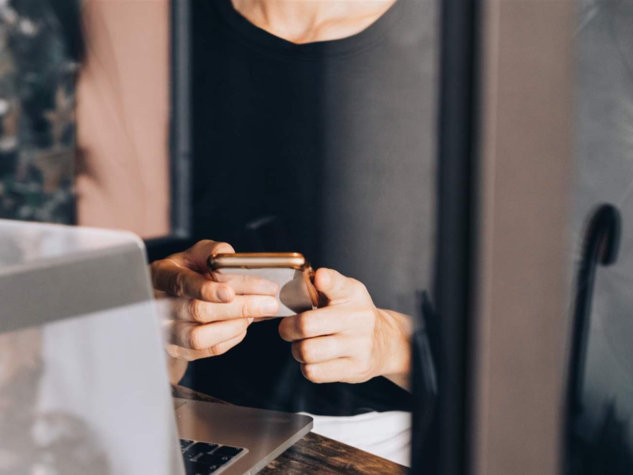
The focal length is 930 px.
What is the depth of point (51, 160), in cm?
86.4
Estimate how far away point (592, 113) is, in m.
0.704
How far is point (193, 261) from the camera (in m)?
0.810
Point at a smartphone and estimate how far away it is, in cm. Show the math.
Location: (275, 272)
Endpoints: (211, 254), (318, 294)
Span in the image = √((318 − 211)² + (294 − 254)²) = 114 px
Real span ≈ 9.5 cm
Distance from the camera = focal length × real span ÷ span in the image = 930 × 9.5 ÷ 114 = 77.5 cm
